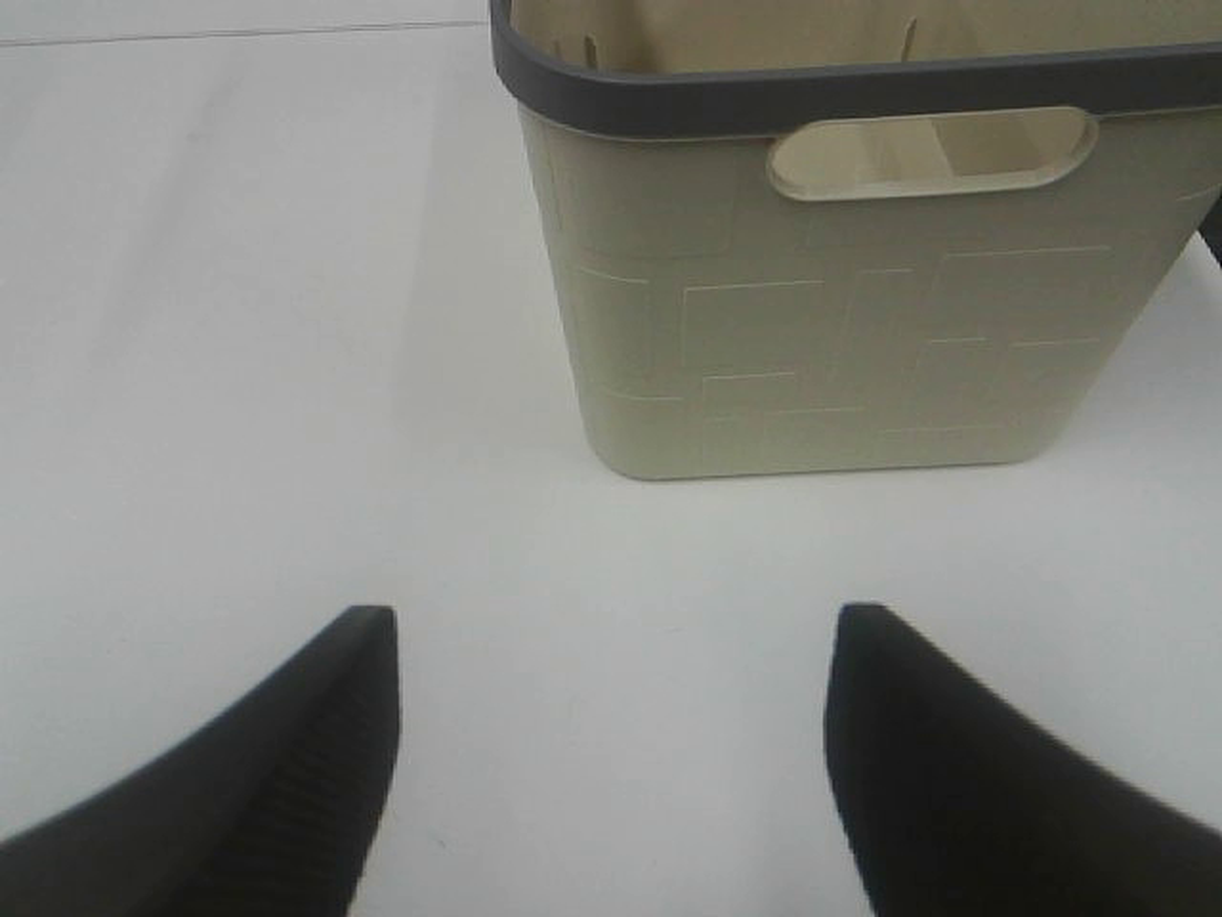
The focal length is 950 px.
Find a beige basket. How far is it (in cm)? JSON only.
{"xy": [841, 268], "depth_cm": 30.9}
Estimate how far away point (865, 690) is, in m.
0.106
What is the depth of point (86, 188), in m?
0.558
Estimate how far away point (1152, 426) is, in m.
0.430
